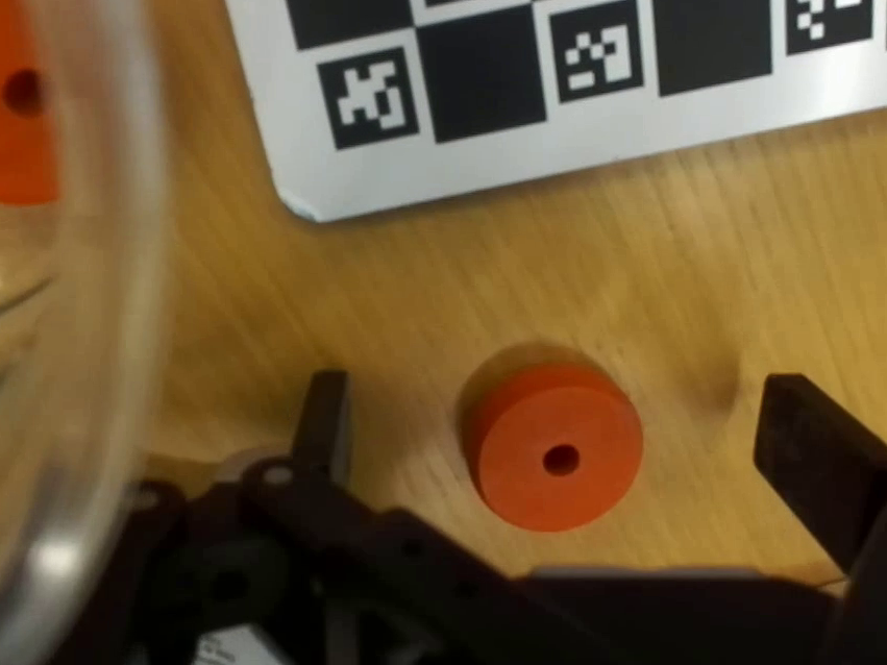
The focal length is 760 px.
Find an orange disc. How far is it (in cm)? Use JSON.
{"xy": [531, 483], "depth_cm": 16.2}
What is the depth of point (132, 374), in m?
0.154
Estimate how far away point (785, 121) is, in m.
0.138
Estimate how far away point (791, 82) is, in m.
0.135
